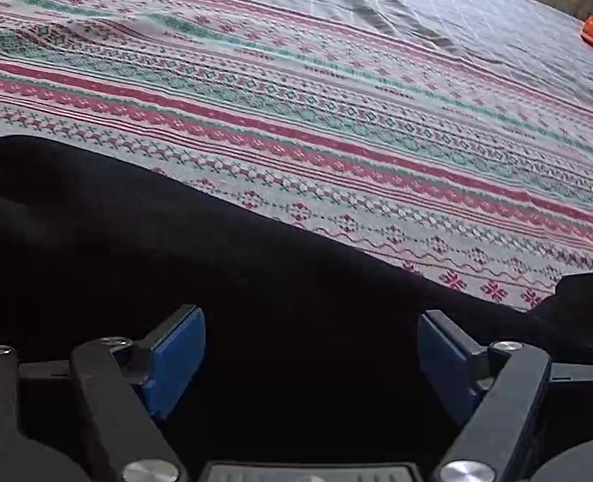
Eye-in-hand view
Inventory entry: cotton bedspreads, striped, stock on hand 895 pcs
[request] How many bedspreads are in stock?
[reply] There are 895 pcs in stock.
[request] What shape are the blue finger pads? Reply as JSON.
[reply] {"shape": "rectangular"}
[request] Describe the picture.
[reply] An open gripper is over a dark black cloth lying on a pale cover with red and green patterned stripes.
[request] The point at <0, 253> is it farther from camera than the point at <514, 424>?
[reply] Yes
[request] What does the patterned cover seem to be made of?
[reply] Woven fabric
